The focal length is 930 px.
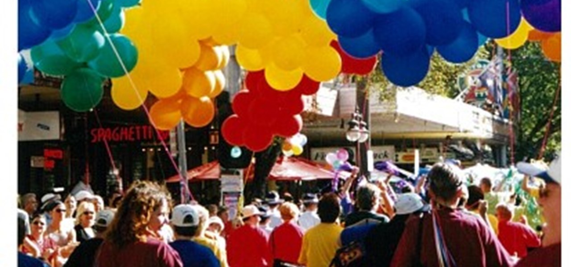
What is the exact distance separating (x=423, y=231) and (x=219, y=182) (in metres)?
15.9

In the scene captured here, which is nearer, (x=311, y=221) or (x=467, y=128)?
(x=311, y=221)

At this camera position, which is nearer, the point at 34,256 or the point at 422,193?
the point at 34,256

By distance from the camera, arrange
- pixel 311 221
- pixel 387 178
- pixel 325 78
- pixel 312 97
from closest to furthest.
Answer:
1. pixel 325 78
2. pixel 311 221
3. pixel 387 178
4. pixel 312 97

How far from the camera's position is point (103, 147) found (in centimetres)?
2067

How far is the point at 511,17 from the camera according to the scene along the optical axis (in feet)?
18.6

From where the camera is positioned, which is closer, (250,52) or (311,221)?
(250,52)

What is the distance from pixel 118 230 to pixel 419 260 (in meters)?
1.54

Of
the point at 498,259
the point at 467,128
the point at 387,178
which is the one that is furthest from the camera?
the point at 467,128

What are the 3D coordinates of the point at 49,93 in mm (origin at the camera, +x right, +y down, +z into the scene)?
(-4198, -719, 16547)

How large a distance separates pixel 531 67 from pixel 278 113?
979 inches

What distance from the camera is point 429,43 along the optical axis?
18.7ft

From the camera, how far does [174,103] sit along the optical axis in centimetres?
704

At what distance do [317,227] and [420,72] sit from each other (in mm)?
1502

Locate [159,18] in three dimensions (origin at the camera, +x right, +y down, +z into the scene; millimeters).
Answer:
(-823, -753, 6070)

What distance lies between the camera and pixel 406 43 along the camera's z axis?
550 cm

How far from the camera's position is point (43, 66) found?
20.5 ft

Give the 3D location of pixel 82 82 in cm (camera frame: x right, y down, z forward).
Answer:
(-141, -35, 646)

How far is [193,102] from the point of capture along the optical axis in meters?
7.07

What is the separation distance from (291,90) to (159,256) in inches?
119

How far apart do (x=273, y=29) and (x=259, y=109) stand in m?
1.52

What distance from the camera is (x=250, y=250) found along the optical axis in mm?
8180

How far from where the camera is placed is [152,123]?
7.33 metres
